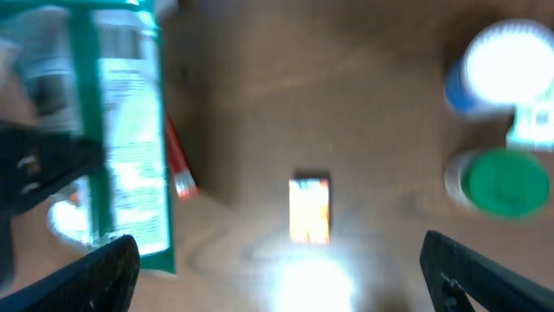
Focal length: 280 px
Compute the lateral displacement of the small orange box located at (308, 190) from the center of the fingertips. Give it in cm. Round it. 4 centimeters right or so.
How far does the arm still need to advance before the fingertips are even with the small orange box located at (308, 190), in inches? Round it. I'd say 10 inches.
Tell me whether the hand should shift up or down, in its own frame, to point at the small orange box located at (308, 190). The gripper should go down.
